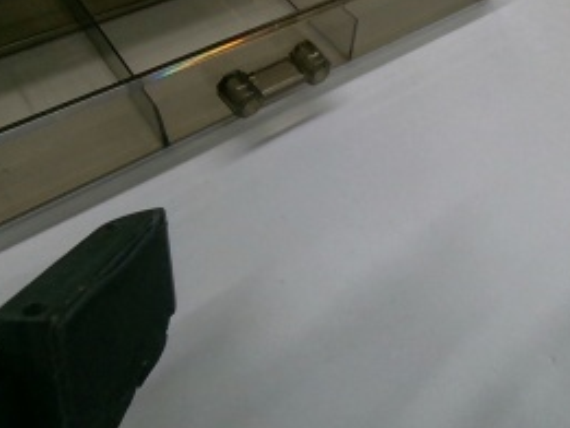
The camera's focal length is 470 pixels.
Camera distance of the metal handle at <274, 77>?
14.4 cm
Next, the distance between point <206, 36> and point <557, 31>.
14.0 cm
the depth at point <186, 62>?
12.5 cm
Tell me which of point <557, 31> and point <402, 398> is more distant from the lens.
Point <557, 31>
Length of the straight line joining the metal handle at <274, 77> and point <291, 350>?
8.0 cm
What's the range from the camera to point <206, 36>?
17.3 cm
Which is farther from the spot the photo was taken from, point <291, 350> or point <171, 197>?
Point <171, 197>
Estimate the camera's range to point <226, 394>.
11.0 cm
